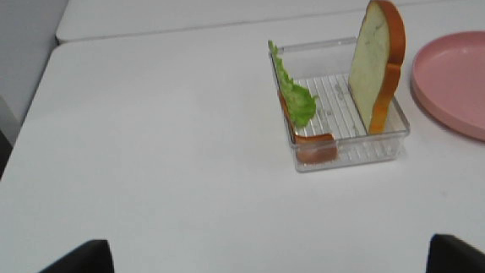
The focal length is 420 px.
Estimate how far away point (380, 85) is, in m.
0.47
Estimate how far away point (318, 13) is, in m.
0.72
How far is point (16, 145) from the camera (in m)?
0.54
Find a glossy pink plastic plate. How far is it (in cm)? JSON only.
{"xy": [476, 79], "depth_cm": 57.7}
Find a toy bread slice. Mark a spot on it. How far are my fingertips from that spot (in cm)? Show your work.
Where the fingertips would meet: pixel (268, 266), depth ≈ 12.1 cm
Toy bread slice: pixel (380, 50), depth ≈ 46.6 cm
Ahead = object depth - fingertip depth = 46.6 - 12.1 = 34.5 cm
Right of the fingertips ≈ 12.4 cm
Down from the fingertips ≈ -15.0 cm
Total distance = sqrt(ahead^2 + right^2 + down^2) = sqrt(34.5^2 + 12.4^2 + (-15.0)^2) = 39.6 cm
